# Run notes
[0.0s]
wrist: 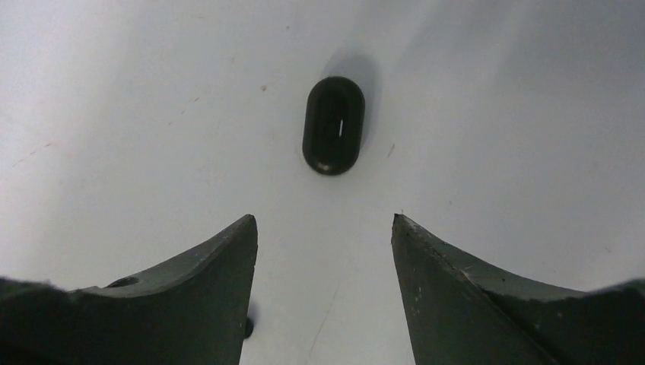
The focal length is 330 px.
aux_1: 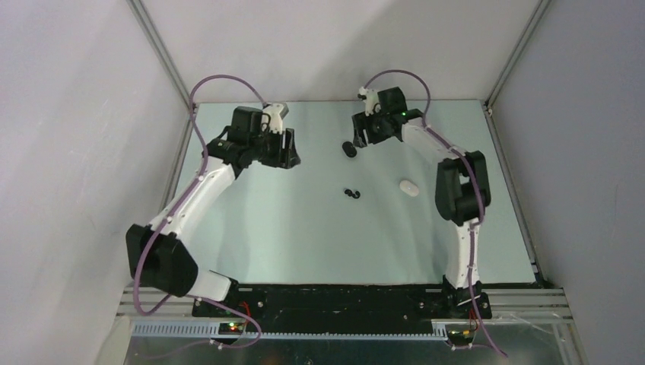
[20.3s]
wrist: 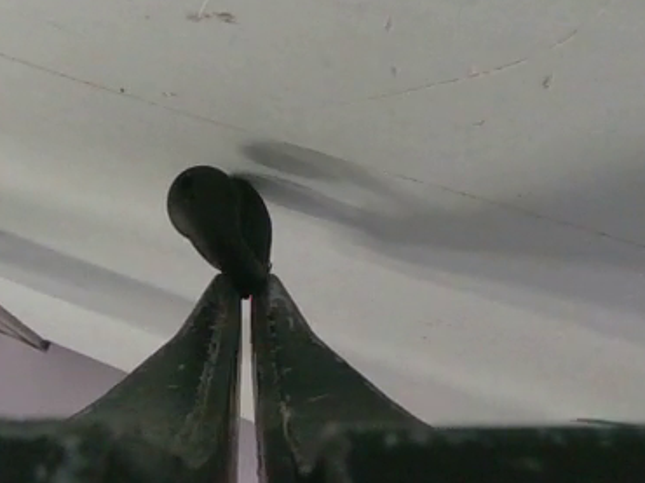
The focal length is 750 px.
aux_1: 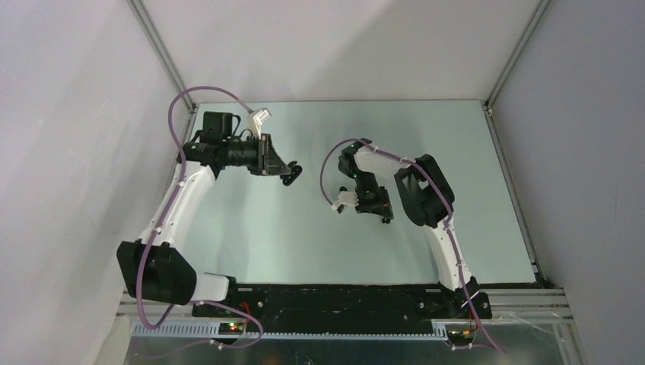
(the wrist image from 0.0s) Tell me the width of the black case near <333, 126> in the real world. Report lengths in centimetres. Around 3.8 centimetres.
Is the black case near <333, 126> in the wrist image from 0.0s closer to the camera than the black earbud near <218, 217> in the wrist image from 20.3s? No.
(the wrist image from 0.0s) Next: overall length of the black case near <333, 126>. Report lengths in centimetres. Around 6.4 centimetres.
